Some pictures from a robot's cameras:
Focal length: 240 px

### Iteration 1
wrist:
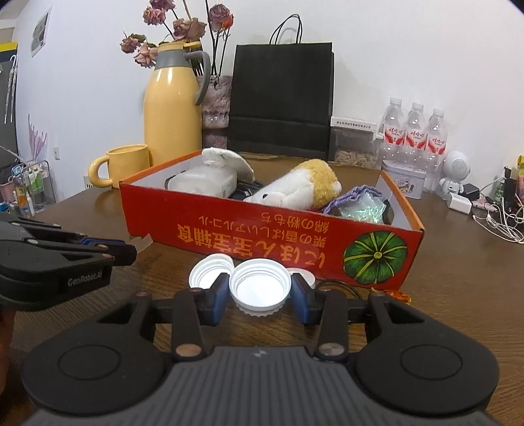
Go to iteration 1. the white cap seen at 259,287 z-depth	0.141 m.

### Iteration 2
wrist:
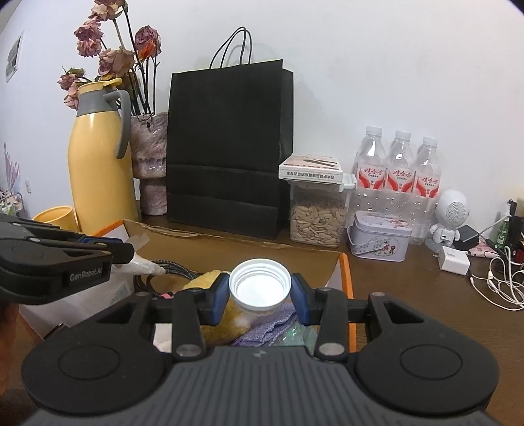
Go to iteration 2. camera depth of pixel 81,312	0.166 m.
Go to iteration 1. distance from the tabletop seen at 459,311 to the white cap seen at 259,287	0.217 m.
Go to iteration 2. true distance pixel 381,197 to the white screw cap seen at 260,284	0.390 m.
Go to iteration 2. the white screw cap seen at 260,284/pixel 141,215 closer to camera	The white screw cap seen at 260,284.
